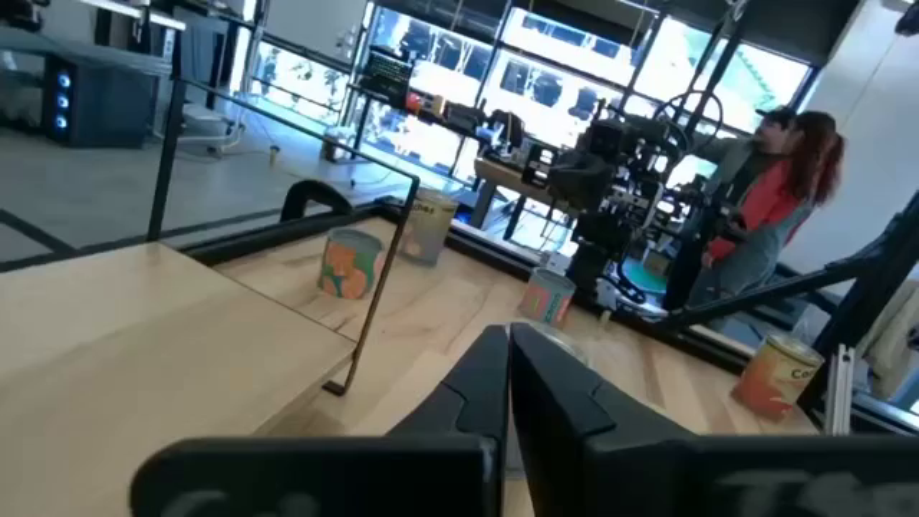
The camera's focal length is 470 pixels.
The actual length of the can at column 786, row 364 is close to 10.6 cm.
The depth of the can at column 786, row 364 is 57.4 cm.
